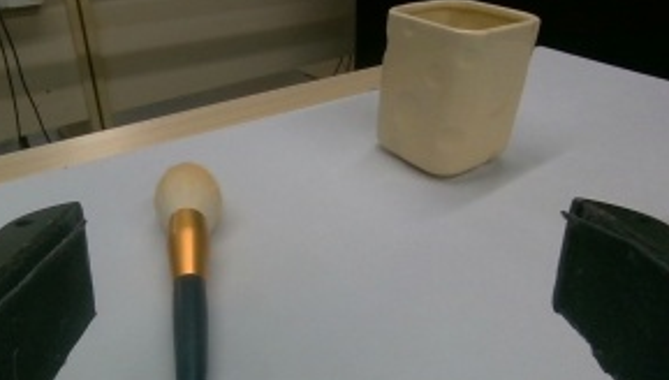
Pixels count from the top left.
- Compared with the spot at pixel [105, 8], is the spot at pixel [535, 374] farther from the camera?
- No.
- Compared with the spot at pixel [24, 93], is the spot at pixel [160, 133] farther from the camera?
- No.
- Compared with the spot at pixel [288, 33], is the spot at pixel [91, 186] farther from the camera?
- No.
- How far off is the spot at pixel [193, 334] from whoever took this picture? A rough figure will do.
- 0.22 meters.
